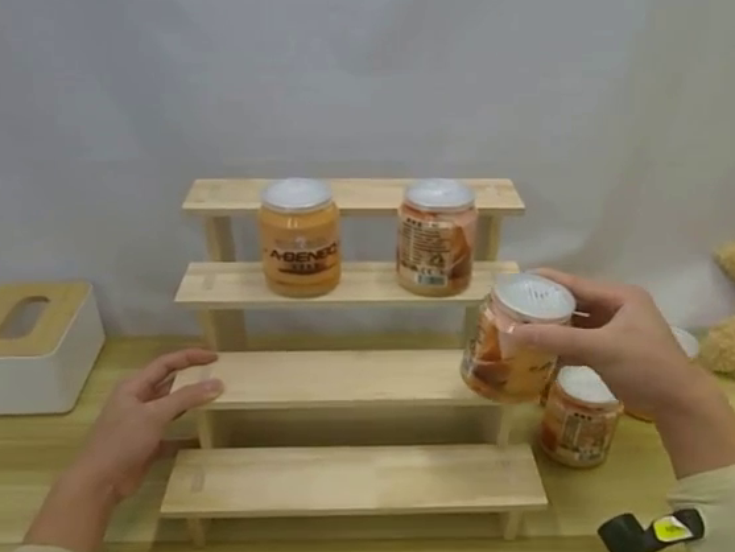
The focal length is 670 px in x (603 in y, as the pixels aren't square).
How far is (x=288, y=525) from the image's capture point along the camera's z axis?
552mm

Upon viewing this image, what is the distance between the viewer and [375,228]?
0.77m

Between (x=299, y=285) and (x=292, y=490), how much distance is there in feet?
0.59

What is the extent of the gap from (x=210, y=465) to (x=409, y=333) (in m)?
0.31

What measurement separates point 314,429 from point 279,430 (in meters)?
0.03

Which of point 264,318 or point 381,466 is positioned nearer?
point 381,466

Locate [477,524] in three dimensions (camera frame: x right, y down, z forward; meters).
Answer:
(0.091, 0.230, 0.552)

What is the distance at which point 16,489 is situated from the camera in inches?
23.25

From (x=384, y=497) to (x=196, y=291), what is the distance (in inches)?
9.53

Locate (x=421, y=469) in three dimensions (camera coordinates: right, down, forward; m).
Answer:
(0.045, 0.175, 0.542)

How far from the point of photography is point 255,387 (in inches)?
21.37

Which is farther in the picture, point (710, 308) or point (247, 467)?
point (710, 308)

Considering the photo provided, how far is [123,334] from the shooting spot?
30.60 inches

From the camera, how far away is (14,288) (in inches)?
28.44

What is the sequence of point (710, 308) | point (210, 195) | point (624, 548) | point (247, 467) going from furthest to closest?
point (710, 308), point (210, 195), point (247, 467), point (624, 548)

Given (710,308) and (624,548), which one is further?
(710,308)

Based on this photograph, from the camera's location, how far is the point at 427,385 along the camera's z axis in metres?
0.53

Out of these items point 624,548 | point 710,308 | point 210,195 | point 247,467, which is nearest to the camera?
point 624,548

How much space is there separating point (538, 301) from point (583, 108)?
13.40 inches

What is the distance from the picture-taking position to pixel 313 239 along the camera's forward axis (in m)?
0.53

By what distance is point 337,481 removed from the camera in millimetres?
531

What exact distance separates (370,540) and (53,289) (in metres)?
0.44

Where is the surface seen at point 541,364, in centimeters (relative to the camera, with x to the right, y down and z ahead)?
(12.2, 6.8, 46.4)
